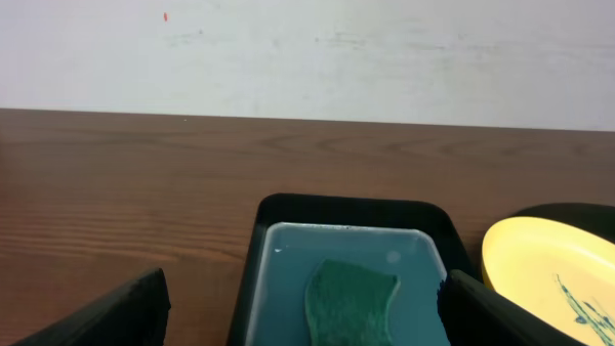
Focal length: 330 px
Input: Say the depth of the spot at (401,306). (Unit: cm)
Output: 27.7 centimeters.
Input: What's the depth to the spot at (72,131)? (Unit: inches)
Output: 20.6 inches.
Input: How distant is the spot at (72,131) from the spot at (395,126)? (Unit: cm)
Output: 54.5 centimeters.
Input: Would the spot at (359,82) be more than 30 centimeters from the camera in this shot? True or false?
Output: True.
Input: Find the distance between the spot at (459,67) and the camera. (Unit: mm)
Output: 568 millimeters.
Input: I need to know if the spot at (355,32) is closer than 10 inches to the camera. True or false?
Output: False.
